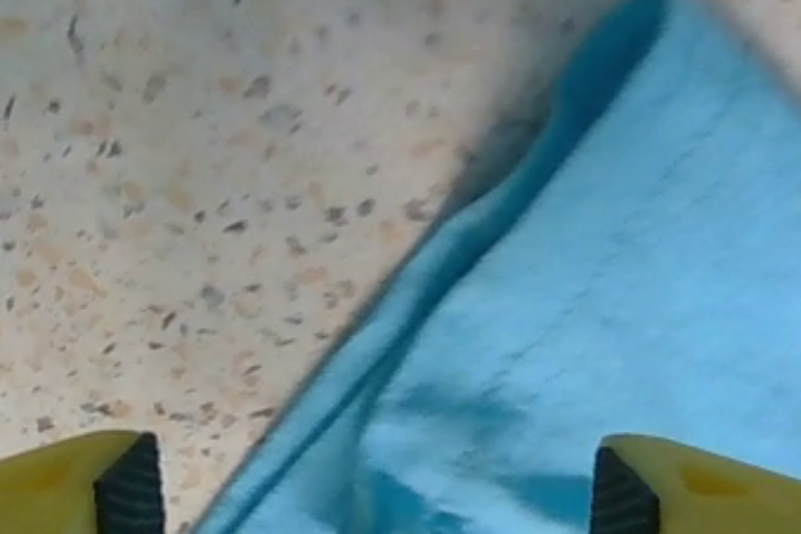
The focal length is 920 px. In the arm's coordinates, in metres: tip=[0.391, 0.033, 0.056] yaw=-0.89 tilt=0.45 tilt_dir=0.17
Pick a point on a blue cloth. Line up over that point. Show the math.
Blue cloth: pixel (738, 289)
Going straight down, the gripper lands at: (301, 342)
Error right in the image ≈ 0.072 m
Error up in the image ≈ 0.005 m
Image right, in the arm's axes = (cos(yaw), sin(yaw)) = (cos(-0.89), sin(-0.89)) = (0.629, -0.777)
Image up, in the arm's axes = (-sin(yaw), cos(yaw)) = (0.777, 0.629)
Move = error right * image right + error up * image up = 0.072 * (0.629, -0.777) + 0.005 * (0.777, 0.629) = (0.049, -0.053) m
Goal = tip + move = (0.391, 0.033) + (0.049, -0.053) = (0.440, -0.020) m
Distance to move = sqrt(0.049^2 + (-0.053)^2) = 0.072 m
Lined up to begin with (within 0.02 m)? 0.072 >= 0.02, so no
